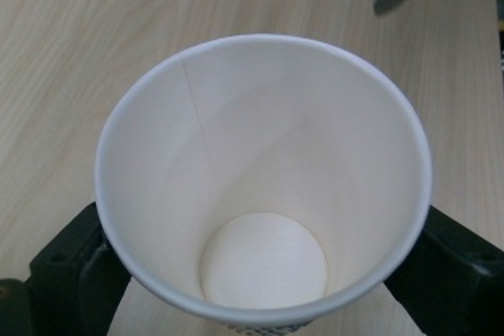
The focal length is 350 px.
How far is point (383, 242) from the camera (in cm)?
7.7
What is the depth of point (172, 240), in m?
0.107
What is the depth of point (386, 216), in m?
0.080
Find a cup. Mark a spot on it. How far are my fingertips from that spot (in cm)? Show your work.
Where the fingertips would meet: at (250, 215), depth ≈ 11.4 cm
Cup: at (264, 156), depth ≈ 11.9 cm
Ahead = object depth - fingertip depth = 11.9 - 11.4 = 0.5 cm
Right of the fingertips ≈ 0.5 cm
Down from the fingertips ≈ -2.0 cm
Straight-line distance = √(ahead² + right² + down²) = √(0.5² + 0.5² + (-2.0)²) = 2.1 cm
